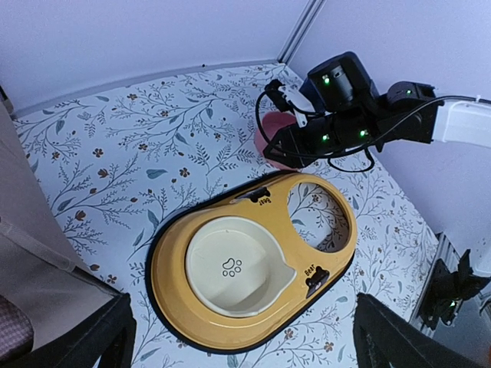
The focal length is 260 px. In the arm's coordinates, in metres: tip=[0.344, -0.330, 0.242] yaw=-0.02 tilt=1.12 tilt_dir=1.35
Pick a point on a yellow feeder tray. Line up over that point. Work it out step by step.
Yellow feeder tray: pixel (318, 221)
Spot straight below the gripper: (170, 331)
Gap right in the image ≈ 0.235 m
Gap up in the image ≈ 0.193 m
Image right, in the arm's axes = (cos(yaw), sin(yaw)) = (cos(-0.02), sin(-0.02)) = (1.000, -0.020)
Image up, in the arm's axes = (-sin(yaw), cos(yaw)) = (0.020, 1.000)
Move = gap right × image right + gap up × image up = 0.235 × (1.000, -0.020) + 0.193 × (0.020, 1.000) = (0.239, 0.188) m
Goal = tip + move = (0.344, -0.330) + (0.239, 0.188) = (0.583, -0.142) m
Length of the move = √(0.239² + 0.188²) = 0.304 m
Lined up before the move (within 0.02 m)? 0.304 ≥ 0.02, so no
